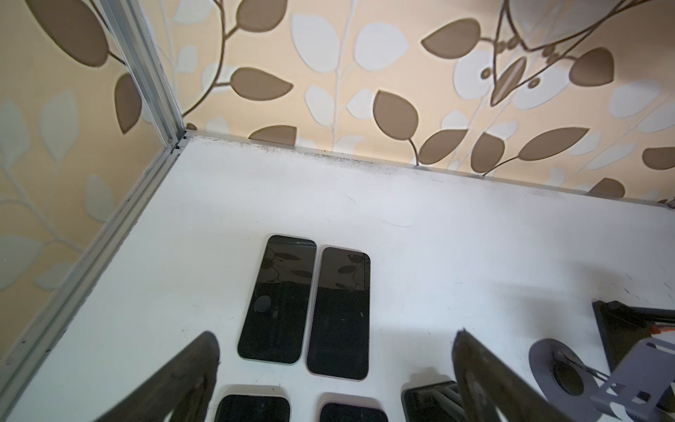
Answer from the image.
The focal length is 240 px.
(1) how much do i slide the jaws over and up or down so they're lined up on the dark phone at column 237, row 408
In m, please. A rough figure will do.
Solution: Left by 0.10 meters, down by 0.18 meters.
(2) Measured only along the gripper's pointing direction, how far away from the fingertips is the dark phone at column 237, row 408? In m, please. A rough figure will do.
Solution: ~0.06 meters.
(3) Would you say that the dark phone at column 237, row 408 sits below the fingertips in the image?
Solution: Yes.
